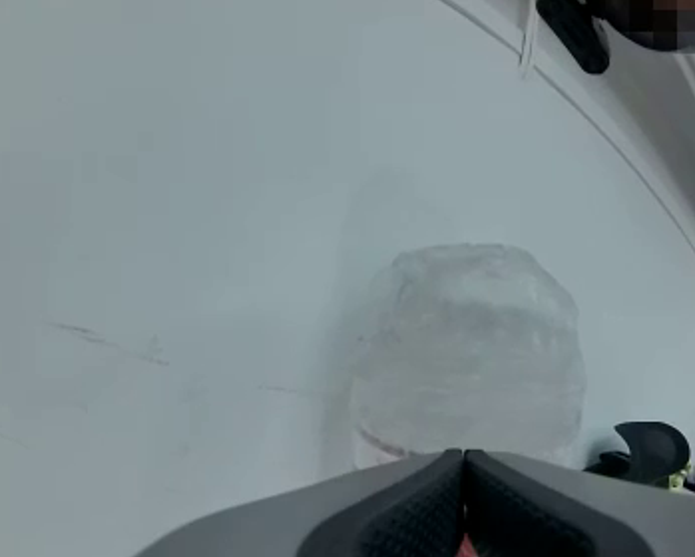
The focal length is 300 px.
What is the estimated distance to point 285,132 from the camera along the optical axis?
0.451 m

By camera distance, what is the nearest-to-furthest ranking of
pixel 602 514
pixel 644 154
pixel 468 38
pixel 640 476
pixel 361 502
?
pixel 602 514, pixel 361 502, pixel 640 476, pixel 468 38, pixel 644 154

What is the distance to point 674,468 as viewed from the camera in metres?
0.387

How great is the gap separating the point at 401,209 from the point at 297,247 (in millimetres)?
174

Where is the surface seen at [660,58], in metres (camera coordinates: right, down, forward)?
(1.737, -1.498, 0.973)

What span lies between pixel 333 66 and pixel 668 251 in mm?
1485

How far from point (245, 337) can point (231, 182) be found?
0.205m

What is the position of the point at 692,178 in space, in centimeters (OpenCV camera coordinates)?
(237.4, -85.7, 119.5)

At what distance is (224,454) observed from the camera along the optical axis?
1.181 feet

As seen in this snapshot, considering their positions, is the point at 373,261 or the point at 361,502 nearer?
the point at 361,502

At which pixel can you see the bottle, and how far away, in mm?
[464, 349], 219 mm

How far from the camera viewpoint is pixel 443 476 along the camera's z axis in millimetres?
80

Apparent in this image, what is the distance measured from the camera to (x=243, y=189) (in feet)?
1.391

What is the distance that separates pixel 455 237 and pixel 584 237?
44.5 cm

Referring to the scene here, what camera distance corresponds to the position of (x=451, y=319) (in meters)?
0.228

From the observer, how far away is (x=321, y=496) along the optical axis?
0.245 ft

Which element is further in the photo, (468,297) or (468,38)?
(468,38)

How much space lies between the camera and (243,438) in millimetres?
369
